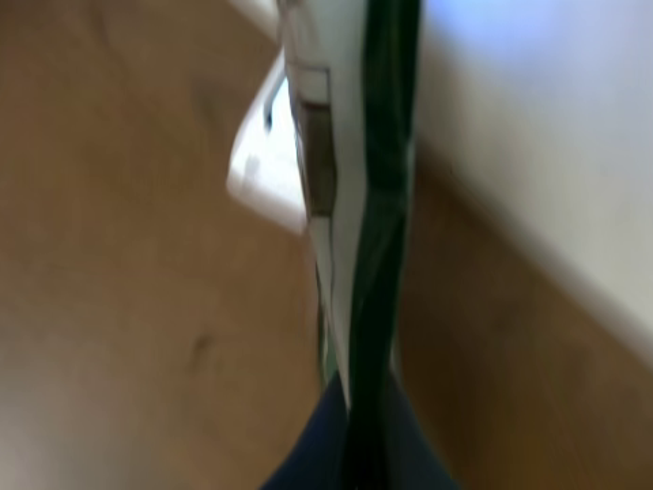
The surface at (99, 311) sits 324 millimeters from the camera.
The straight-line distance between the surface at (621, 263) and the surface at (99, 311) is 432 millimeters.
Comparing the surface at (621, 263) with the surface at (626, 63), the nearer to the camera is the surface at (626, 63).
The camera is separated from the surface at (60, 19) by 367 millimeters.
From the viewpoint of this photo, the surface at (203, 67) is 391 millimeters away.
